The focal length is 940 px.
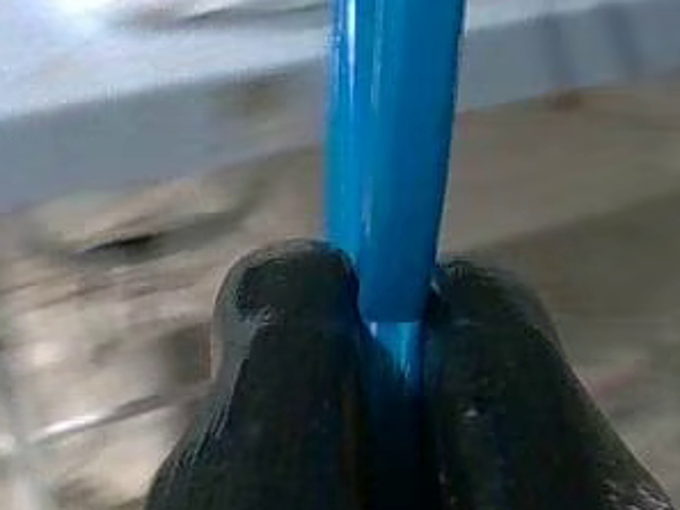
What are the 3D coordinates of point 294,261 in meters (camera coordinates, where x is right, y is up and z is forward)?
(-0.004, -0.001, 0.084)

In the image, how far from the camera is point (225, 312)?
0.273 ft

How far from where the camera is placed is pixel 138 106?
352 mm

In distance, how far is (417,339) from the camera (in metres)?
0.080

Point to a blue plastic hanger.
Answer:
(399, 44)

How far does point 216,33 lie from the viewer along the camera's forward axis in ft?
1.250

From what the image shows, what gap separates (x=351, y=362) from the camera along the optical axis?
0.074m

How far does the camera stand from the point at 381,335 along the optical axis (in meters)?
0.080

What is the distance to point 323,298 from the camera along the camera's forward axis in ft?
0.260

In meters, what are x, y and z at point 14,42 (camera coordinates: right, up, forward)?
(-0.137, 0.090, 0.389)

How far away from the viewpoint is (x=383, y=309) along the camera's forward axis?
80 mm
